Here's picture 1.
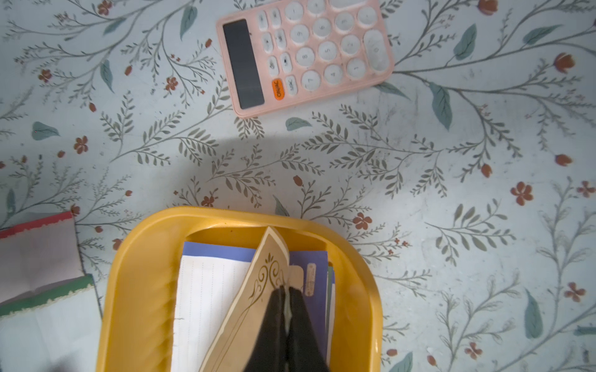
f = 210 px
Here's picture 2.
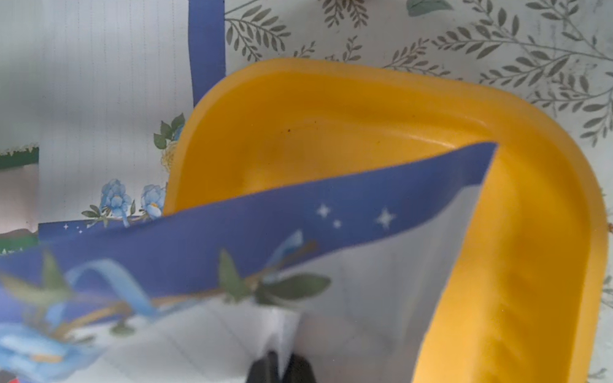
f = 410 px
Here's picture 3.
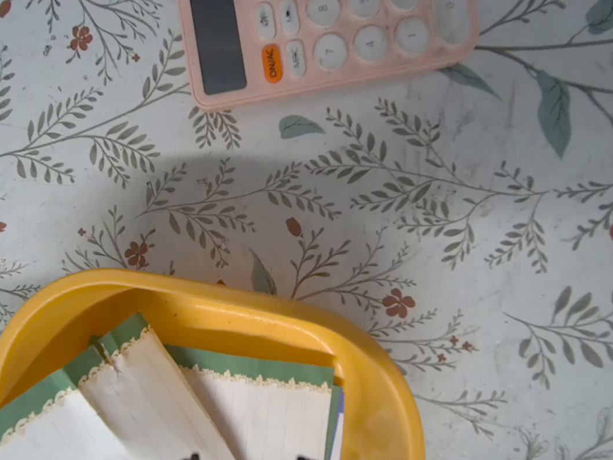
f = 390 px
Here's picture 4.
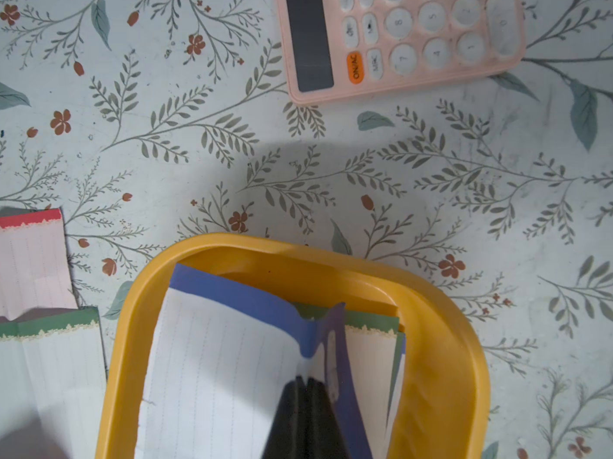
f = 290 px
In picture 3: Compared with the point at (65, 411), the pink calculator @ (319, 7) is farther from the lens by five centimetres.
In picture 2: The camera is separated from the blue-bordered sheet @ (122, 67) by twenty-five centimetres.
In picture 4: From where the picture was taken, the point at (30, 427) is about twenty-one centimetres away.
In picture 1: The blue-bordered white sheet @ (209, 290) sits sixteen centimetres from the camera.
